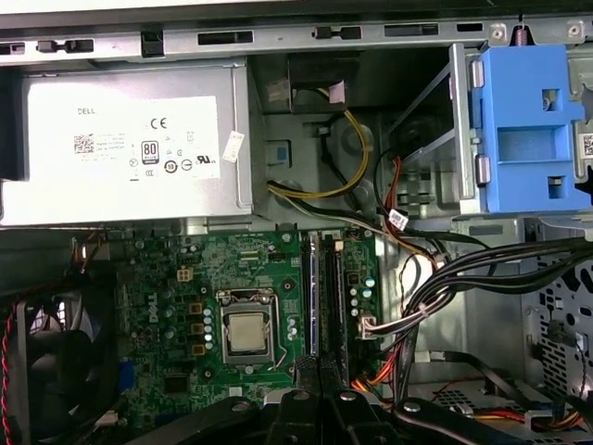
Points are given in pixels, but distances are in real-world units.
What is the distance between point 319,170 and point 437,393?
222 mm

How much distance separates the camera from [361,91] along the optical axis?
0.895 feet

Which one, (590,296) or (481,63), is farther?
(590,296)

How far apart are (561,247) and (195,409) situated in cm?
30.9

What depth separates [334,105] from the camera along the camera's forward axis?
0.19 m

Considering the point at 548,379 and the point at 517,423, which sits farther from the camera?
the point at 548,379

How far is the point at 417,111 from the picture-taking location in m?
0.26

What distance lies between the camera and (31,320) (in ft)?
0.64

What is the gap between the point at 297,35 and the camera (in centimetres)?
17.9

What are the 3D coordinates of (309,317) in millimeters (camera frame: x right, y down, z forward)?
(13, 80, 322)

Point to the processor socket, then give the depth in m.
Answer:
[246, 330], 0.320 m

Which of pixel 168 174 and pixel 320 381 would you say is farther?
pixel 168 174

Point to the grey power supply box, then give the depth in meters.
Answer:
[131, 147], 0.187 meters

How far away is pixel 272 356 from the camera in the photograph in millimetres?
321

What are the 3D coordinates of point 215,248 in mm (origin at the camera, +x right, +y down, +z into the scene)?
(-71, 20, 328)

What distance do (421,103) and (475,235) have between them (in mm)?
112

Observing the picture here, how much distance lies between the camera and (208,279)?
1.074 ft

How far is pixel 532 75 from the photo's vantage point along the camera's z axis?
17.6cm

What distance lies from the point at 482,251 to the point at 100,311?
0.890 ft

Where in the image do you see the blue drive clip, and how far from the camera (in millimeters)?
[523,129], 178 millimeters
